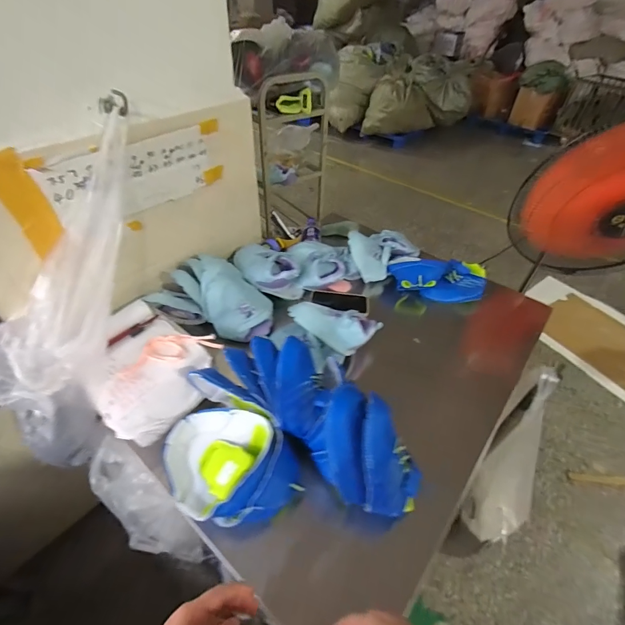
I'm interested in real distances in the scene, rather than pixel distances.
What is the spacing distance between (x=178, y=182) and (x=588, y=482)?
1.852 metres

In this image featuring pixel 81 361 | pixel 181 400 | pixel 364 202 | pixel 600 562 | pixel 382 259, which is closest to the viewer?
pixel 81 361

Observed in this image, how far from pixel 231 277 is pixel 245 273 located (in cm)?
5.5

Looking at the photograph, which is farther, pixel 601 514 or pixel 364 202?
pixel 364 202

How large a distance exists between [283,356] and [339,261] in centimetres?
45.7

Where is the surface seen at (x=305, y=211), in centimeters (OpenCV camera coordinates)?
(-3.0, -46.1, 159.6)

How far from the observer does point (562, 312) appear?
2.265 metres

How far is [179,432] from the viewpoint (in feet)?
2.067

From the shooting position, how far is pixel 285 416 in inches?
23.79

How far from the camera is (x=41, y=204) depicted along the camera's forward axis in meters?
0.612

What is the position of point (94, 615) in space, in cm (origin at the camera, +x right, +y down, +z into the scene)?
(-64.3, 89.3, 102.9)

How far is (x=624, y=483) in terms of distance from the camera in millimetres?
1412

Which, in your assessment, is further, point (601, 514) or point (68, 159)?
point (601, 514)

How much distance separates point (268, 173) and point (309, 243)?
0.440 m

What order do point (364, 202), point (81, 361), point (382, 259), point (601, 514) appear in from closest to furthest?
1. point (81, 361)
2. point (382, 259)
3. point (601, 514)
4. point (364, 202)

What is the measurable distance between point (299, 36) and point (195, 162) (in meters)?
0.665

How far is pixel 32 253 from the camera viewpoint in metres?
0.642

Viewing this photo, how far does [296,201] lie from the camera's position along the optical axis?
156.0 cm

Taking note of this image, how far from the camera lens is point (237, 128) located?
2.743 feet

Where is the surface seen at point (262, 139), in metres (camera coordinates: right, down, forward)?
(-0.180, -0.621, 1.253)

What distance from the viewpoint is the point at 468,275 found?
1.003 m

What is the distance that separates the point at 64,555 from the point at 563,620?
1619 mm

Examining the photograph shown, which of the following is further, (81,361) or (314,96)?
(314,96)
